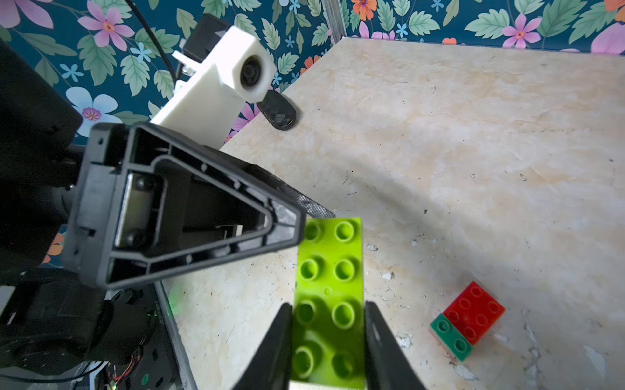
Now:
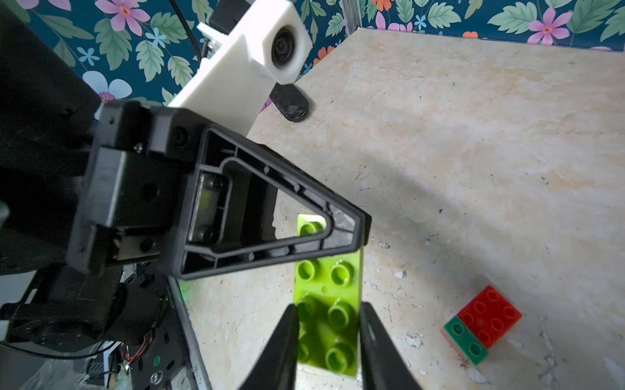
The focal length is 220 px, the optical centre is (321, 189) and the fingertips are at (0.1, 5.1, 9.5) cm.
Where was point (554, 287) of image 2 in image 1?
[535, 279]
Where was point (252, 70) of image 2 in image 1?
[224, 92]
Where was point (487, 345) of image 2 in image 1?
[472, 341]
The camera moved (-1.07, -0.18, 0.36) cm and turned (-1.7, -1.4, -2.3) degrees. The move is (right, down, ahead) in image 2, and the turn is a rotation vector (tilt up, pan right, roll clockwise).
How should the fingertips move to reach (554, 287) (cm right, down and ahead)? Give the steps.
Match in image 1: (535, 279)
Lens distortion: small
Without the rotation = (535, 279) rotated by (1.7, 1.4, 2.3) degrees = (539, 282)
Parallax in x = 539 - 554 = -15 px
Pixels from centre = 539 - 321 = 218 px
Depth = (focal length * move right - pixels from centre * move ahead) / parallax = (220 * (-1.07) - 218 * 0.36) / (-15) = (-235.4 - 78.48) / (-15) = -313.88 / (-15) = 20.9 cm
Right of the camera ≈ 22.1 cm
Down from the camera ≈ 8.7 cm
From the fingertips = (right, down, depth) - fingertips = (22.1, 8.7, 20.9) - (0.1, 5.1, 9.5) = (22.0, 3.6, 11.4) cm
Would the fingertips close on that exact spot? no
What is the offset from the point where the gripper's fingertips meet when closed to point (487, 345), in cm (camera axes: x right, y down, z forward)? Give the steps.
Match in image 1: (472, 341)
Lens distortion: small
Without the rotation = (472, 341) rotated by (1.7, 1.4, 2.3) degrees = (471, 340)
Parallax in x = 471 - 487 = -16 px
Pixels from centre = 471 - 321 = 150 px
Depth = (focal length * move right - pixels from centre * move ahead) / parallax = (220 * (-1.07) - 150 * 0.36) / (-16) = (-235.4 - 54) / (-16) = -289.4 / (-16) = 18.1 cm
Right of the camera ≈ 13.6 cm
Down from the camera ≈ 12.0 cm
From the fingertips = (right, down, depth) - fingertips = (13.6, 12.0, 18.1) - (0.1, 5.1, 9.5) = (13.5, 6.9, 8.6) cm
Would the fingertips close on that exact spot? no
